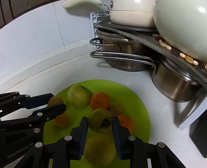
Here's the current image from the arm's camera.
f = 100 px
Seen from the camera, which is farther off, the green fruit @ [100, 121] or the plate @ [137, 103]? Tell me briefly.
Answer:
the plate
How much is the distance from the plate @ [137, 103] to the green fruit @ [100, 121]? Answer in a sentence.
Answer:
It's about 116 mm.
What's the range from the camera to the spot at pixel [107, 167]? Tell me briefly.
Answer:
Somewhere near 116 mm.
